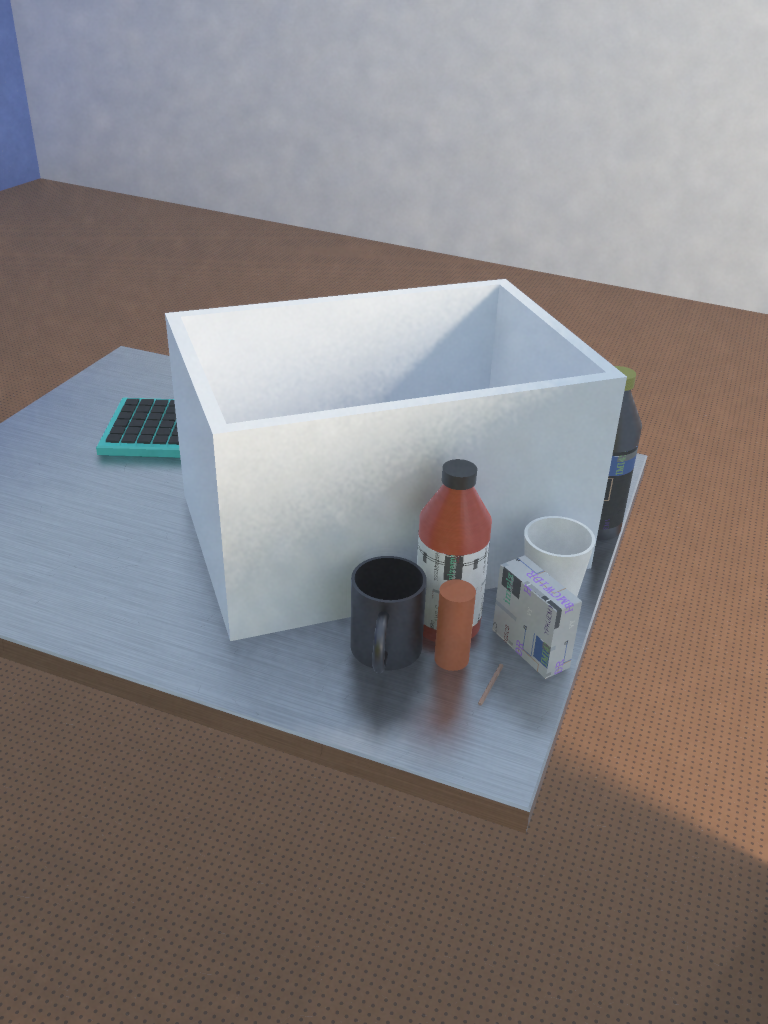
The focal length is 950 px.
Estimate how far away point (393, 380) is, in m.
1.077
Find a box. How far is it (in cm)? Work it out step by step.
Pixel: (536, 616)
Opposite edges: (498, 582), (572, 647)
Apparent size = √((572 - 498)² + (647 - 582)²) = 98 px
True size ≈ 8.7 cm
Distance from the camera = focal length · true size / apparent size = 950 · 8.7 / 98 = 84.3 cm
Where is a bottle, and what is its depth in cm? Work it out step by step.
Pixel: (454, 540)
Opposite edges: (418, 548), (488, 553)
Apparent size = √((488 - 418)² + (553 - 548)²) = 70 px
True size ≈ 6.2 cm
Distance from the camera = focal length · true size / apparent size = 950 · 6.2 / 70 = 84.1 cm
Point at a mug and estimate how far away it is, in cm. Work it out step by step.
Pixel: (387, 615)
Opposite edges: (387, 669), (389, 556)
Apparent size = √((389 - 387)² + (669 - 556)²) = 113 px
True size ≈ 10.2 cm
Distance from the camera = focal length · true size / apparent size = 950 · 10.2 / 113 = 85.8 cm
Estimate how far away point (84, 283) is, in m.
3.490
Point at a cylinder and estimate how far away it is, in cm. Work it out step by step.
Pixel: (454, 624)
Opposite edges: (437, 623), (471, 626)
Apparent size = √((471 - 437)² + (626 - 623)²) = 34 px
True size ≈ 3.0 cm
Distance from the camera = focal length · true size / apparent size = 950 · 3.0 / 34 = 83.8 cm
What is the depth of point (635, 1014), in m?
1.295
